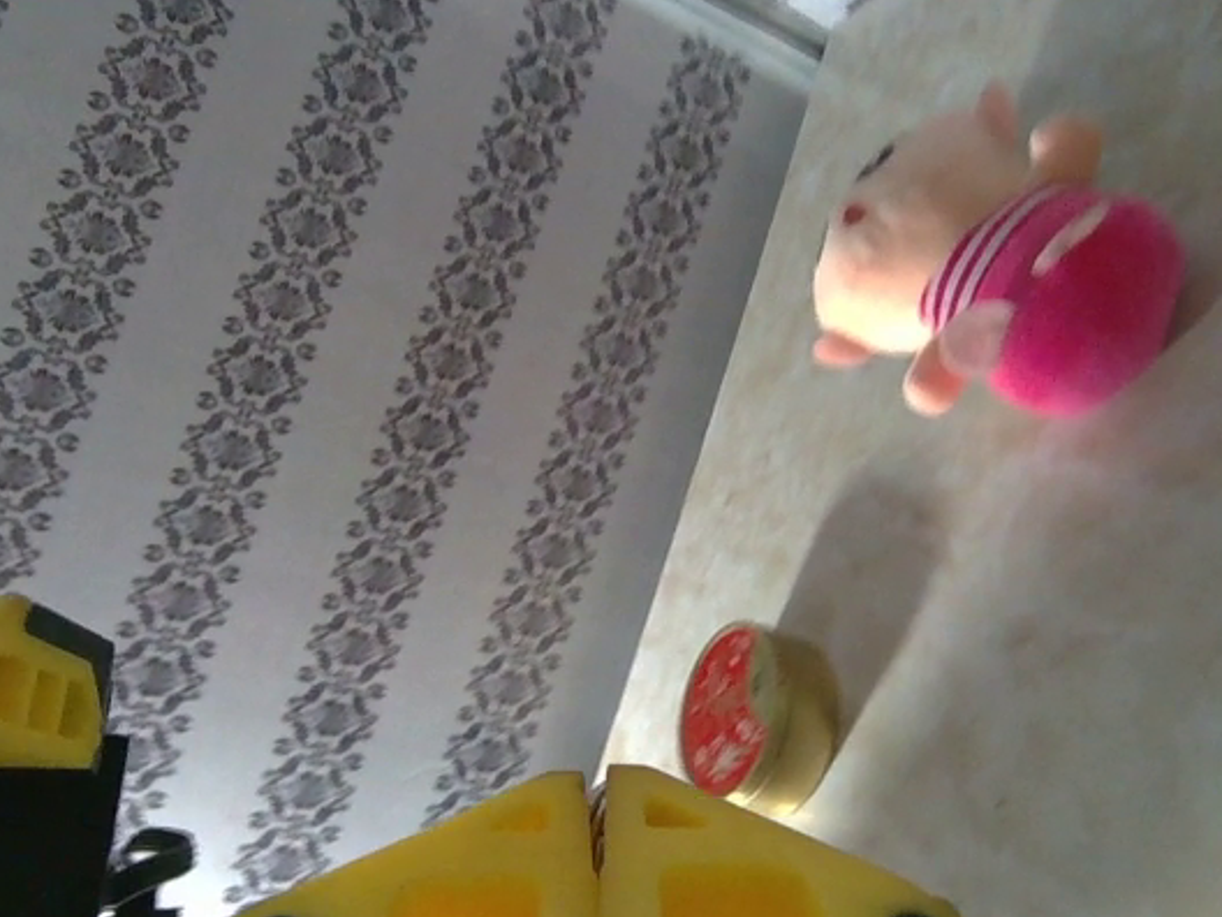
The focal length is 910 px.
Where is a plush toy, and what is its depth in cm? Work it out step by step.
Location: (977, 258)
Opposite edges: (845, 202), (1167, 333)
Apparent span = √((1167 − 845)² + (333 − 202)²) = 348 px
Real span ≈ 15.0 cm
Distance from the camera = focal length × real span ÷ apparent span = 910 × 15.0 ÷ 348 = 39.2 cm
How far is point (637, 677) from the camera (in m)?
0.70
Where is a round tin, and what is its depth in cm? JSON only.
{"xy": [760, 709], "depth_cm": 46.4}
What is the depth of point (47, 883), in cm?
18.1
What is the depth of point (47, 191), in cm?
64.0
